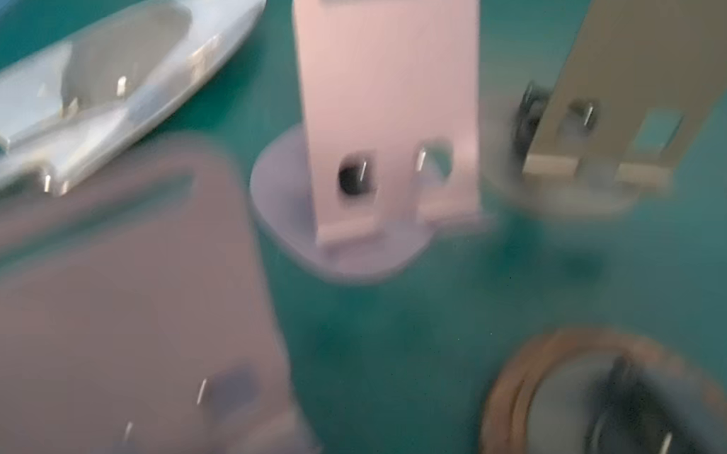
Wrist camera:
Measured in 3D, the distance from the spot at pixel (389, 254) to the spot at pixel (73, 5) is 23.6 centimetres.
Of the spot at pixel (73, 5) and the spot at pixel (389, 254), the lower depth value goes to the spot at pixel (389, 254).
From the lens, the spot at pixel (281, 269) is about 18.5 centimetres away.
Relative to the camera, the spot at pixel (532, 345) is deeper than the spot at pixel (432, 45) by 3.4 centimetres.
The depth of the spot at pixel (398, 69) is 14.6 centimetres.
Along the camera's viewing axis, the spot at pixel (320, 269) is 18.7 centimetres out.
